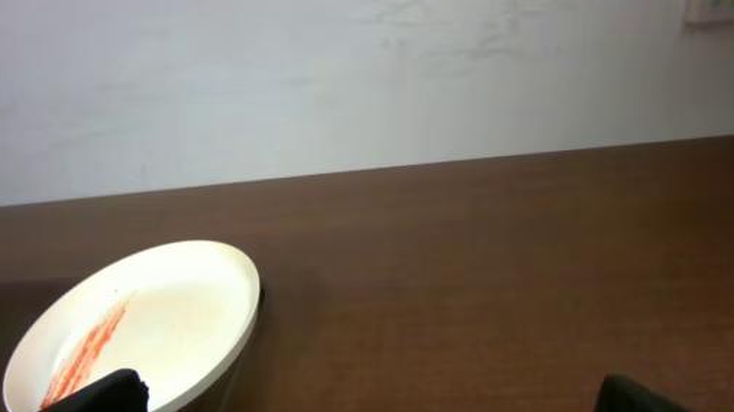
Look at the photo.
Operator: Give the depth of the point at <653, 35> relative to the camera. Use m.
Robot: 0.535 metres
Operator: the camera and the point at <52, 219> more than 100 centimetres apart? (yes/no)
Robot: no
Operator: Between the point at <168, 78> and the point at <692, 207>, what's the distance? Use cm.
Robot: 58.7 centimetres
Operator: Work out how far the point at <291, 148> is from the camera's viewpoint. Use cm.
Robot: 61.3 centimetres
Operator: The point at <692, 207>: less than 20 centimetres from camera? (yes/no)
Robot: no
